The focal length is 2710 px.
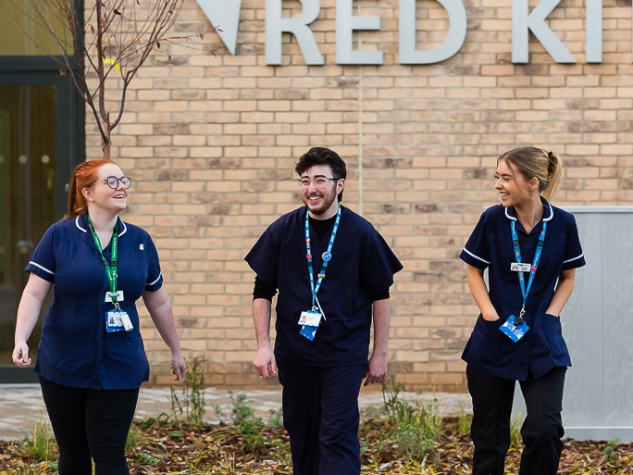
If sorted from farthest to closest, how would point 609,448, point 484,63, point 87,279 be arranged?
point 484,63 → point 609,448 → point 87,279

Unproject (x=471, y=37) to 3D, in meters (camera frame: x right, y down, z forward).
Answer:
(1.31, -1.69, 22.97)

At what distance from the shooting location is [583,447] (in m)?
17.4

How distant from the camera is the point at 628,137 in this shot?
2301 centimetres

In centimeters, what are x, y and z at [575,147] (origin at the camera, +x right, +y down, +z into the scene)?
(220, -76, 2303)

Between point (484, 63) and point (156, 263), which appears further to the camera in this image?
point (484, 63)

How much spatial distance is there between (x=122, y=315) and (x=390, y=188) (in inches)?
468

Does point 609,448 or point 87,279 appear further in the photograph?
point 609,448

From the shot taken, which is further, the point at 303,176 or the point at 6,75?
the point at 6,75

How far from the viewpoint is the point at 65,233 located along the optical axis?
11.4 m

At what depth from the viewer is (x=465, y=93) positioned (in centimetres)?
2301

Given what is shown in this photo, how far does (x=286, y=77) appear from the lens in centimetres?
2292

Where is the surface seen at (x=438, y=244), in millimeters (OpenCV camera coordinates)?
(1035, 63, 23033)

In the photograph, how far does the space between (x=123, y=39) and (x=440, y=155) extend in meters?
2.86

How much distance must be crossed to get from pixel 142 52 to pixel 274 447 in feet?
22.0

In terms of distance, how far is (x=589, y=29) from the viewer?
22803 mm

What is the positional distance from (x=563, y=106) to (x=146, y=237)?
38.4 feet

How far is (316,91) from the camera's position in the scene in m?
22.9

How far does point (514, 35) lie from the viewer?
22.8 metres

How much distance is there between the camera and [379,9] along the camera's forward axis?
2296cm

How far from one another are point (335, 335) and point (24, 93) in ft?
39.7

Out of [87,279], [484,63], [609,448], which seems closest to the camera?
[87,279]

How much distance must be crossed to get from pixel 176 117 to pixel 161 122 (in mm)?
134
